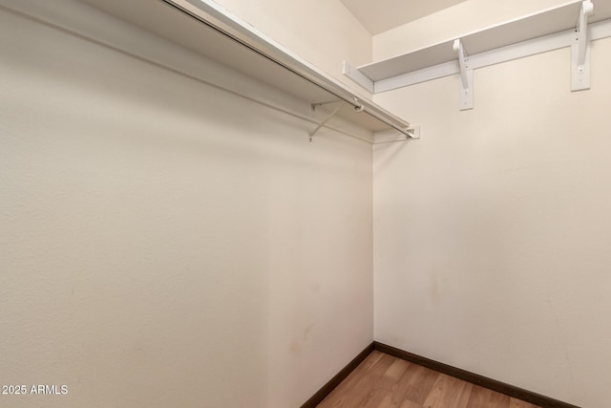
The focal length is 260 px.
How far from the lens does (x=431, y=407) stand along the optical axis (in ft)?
5.13

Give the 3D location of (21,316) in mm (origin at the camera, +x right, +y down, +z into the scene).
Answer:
(-715, 284, 664)

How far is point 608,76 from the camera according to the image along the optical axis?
1.40m

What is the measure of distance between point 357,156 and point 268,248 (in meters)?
1.08

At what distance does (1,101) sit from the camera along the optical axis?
64 cm

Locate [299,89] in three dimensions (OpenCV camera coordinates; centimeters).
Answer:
(-3, -58, 134)

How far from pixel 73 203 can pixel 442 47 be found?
6.61ft

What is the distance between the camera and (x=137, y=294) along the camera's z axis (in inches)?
34.1

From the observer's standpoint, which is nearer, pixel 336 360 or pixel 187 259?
pixel 187 259

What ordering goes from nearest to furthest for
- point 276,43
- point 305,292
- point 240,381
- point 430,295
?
1. point 276,43
2. point 240,381
3. point 305,292
4. point 430,295

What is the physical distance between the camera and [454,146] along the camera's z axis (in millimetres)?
1840

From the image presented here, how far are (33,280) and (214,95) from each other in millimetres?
830

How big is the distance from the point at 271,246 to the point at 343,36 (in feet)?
5.11

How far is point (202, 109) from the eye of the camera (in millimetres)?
1049

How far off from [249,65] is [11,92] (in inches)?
28.8

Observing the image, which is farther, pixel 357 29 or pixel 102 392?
pixel 357 29

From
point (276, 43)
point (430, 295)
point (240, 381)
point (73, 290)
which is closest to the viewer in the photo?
point (73, 290)

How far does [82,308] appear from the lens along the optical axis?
0.76m

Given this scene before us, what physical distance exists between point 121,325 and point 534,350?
216cm

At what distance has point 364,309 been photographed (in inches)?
81.5

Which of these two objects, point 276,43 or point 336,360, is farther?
point 336,360

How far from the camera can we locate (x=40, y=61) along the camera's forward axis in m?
0.69

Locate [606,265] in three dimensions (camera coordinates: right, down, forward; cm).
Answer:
(161, 33, 141)
